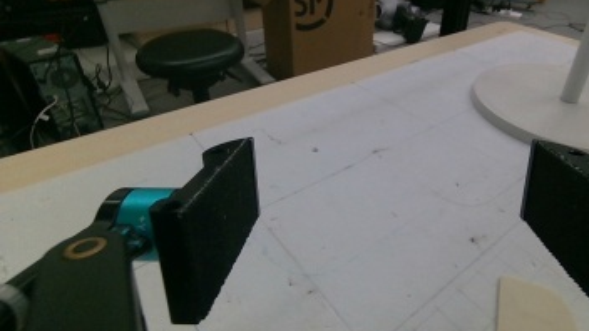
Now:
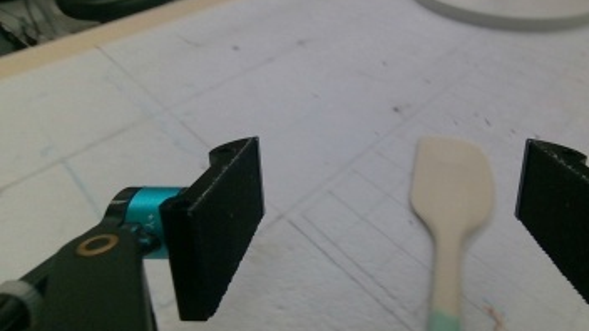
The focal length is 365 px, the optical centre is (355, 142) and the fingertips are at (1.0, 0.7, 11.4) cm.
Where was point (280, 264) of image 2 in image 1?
out of view
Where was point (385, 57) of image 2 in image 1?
[458, 178]
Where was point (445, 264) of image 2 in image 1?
out of view
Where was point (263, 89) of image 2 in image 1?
[343, 199]
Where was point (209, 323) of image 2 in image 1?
out of view
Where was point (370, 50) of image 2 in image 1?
[443, 168]
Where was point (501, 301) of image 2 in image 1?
out of view
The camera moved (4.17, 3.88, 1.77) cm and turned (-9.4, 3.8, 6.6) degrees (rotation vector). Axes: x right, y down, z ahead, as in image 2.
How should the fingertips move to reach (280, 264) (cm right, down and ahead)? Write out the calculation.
Same point in image 1: out of view, so can't triangulate
Depth ~ 16.4 cm
Right of the camera = (x - centre x) * depth / focal length = (280 - 355) * 16.4 / 365 = -3.4 cm
Down from the camera = (y - centre y) * depth / focal length = (264 - 142) * 16.4 / 365 = 5.5 cm
Offset = (right, down, depth) - fingertips = (-3.4, 5.5, 16.4) - (1.0, 0.7, 11.4) = (-4.4, 4.8, 5.0) cm
Would closing now pinch that exact spot? no
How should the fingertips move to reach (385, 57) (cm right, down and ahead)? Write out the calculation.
Same point in image 1: (458, 178)
Lens distortion: small
With the camera's turn undone = (458, 178) rotated by (9.4, -3.8, -6.6) degrees = (432, 107)
Shift in y = 107 - 57 = 50 px
Pixels from centre = 107 - 142 = -35 px
Depth = (focal length * move down - pixels from centre * move ahead) / shift = (365 * 3.88 - (-35) * 1.77) / 50 = (1416.2 - (-61.95)) / 50 = 1478.15 / 50 = 29.6 cm
Right of the camera = (x - centre x) * depth / focal length = (385 - 355) * 29.6 / 365 = 2.4 cm
Down from the camera = (y - centre y) * depth / focal length = (57 - 142) * 29.6 / 365 = -6.9 cm
Offset = (right, down, depth) - fingertips = (2.4, -6.9, 29.6) - (1.0, 0.7, 11.4) = (1.4, -7.6, 18.2) cm
Would closing now pinch that exact spot? no
